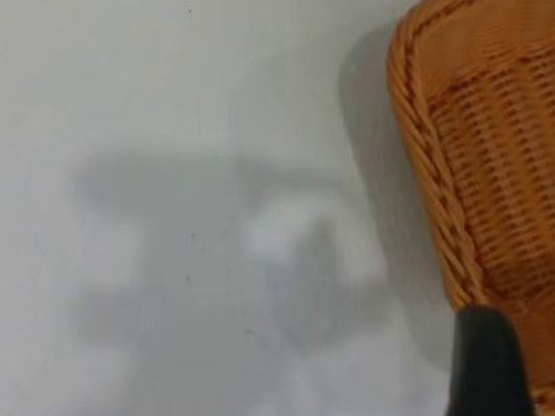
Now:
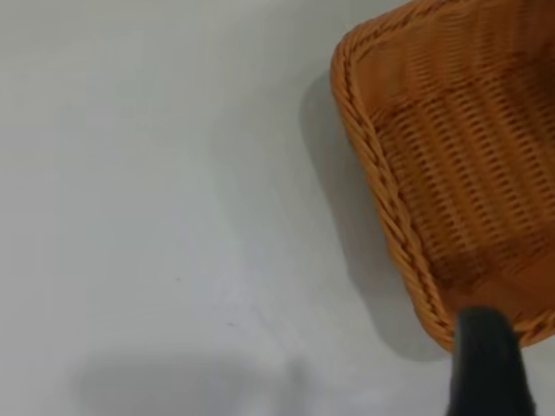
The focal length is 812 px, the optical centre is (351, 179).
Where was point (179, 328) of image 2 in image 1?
[189, 337]
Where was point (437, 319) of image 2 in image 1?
hidden
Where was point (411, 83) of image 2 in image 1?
[480, 53]
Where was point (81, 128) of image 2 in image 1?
[75, 92]
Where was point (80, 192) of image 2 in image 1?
[74, 172]
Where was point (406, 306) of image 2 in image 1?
[453, 317]
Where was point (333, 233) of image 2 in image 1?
[372, 229]
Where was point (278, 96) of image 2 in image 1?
[315, 58]
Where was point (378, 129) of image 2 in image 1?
[434, 108]
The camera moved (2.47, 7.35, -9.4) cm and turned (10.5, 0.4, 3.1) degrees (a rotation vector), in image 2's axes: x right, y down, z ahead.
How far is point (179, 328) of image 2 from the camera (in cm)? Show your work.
Same point in image 1: (189, 337)
Lens distortion: small
Corrected for the turn = (189, 337) rotated by (-10.5, -0.4, -3.1) degrees = (187, 509)
Parallax in y = 509 - 328 = 181 px
Pixels from centre = 509 - 179 = 330 px
Depth = (focal length × move down - pixels from centre × move ahead) / parallax = (812 × 7.35 - 330 × (-9.4)) / 181 = (5968.2 - (-3102)) / 181 = 9070.2 / 181 = 50.1 cm
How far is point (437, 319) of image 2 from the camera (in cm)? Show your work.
Same point in image 1: hidden, so can't triangulate
Depth by eye ≈ 43.3 cm
